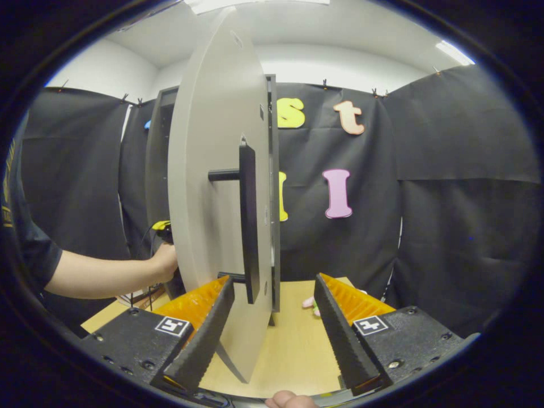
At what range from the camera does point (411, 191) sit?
2.554ft

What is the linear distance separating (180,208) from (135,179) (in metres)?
0.97

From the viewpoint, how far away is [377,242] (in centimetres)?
88.1

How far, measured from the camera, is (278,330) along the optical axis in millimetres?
433

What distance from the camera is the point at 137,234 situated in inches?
31.25

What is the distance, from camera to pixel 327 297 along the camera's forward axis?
105 mm

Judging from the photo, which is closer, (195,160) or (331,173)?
(195,160)

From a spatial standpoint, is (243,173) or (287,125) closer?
(243,173)

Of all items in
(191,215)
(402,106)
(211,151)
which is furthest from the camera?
(402,106)

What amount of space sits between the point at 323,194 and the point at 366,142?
0.45 metres

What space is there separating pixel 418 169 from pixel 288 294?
94.8 cm

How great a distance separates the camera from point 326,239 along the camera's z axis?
2.947 ft

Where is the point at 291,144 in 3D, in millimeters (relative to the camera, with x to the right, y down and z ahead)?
(107, -366, 938)

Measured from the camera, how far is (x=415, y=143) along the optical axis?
2.297 feet

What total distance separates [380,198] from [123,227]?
1.51 meters

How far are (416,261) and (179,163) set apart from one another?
1.13 m

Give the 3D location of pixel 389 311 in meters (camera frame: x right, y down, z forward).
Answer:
(0.070, 0.071, 0.071)

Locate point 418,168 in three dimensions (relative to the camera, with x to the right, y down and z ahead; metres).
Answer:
(0.778, -0.220, 0.713)

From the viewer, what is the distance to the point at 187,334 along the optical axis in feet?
0.19

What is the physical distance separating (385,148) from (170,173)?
112.2 centimetres

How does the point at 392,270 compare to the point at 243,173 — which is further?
the point at 392,270

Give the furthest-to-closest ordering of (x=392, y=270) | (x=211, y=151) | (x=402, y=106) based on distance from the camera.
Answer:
(x=392, y=270) → (x=402, y=106) → (x=211, y=151)

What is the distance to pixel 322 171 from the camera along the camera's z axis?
91.1 centimetres
